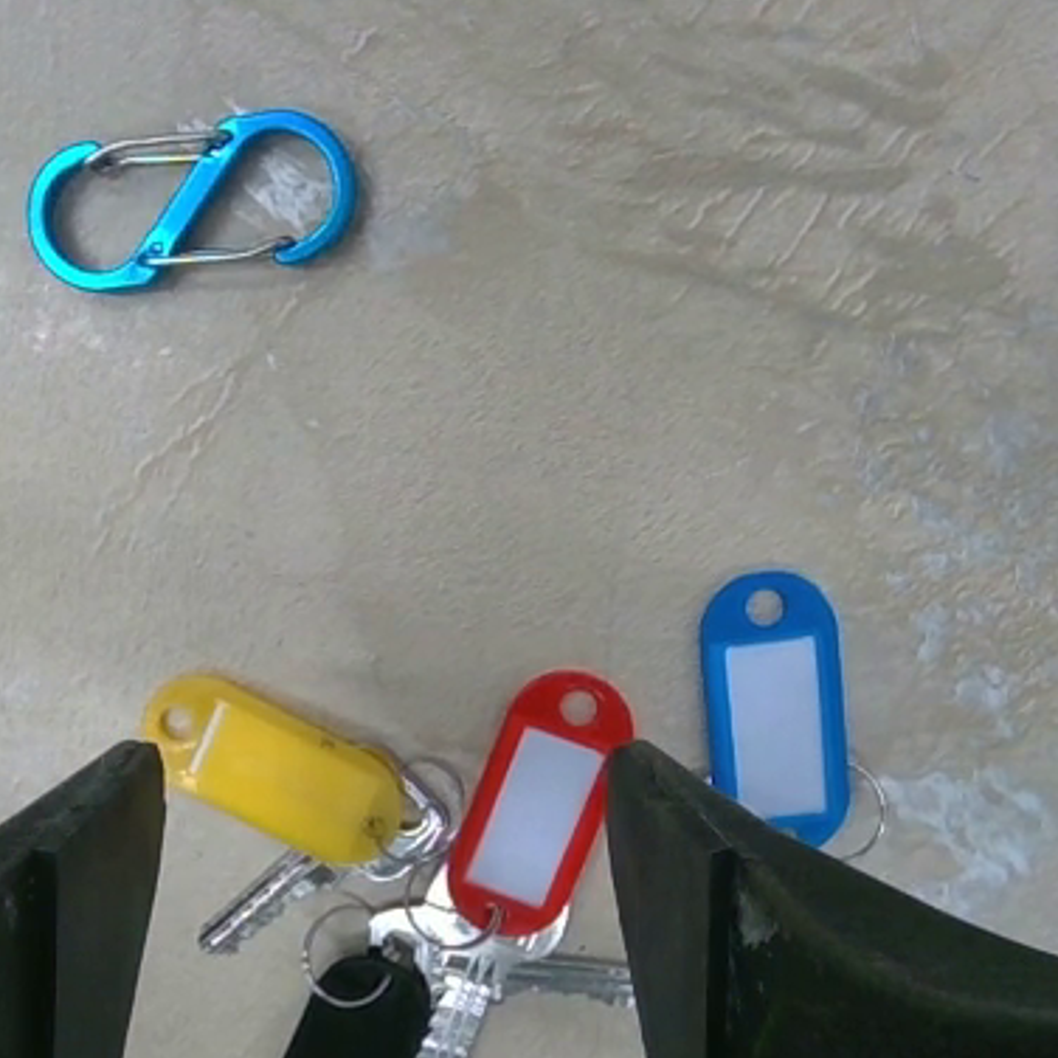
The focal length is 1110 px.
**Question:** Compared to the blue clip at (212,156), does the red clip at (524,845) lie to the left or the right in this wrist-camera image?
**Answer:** right

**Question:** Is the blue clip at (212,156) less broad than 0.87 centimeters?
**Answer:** no

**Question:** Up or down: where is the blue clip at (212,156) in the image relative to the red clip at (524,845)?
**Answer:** up

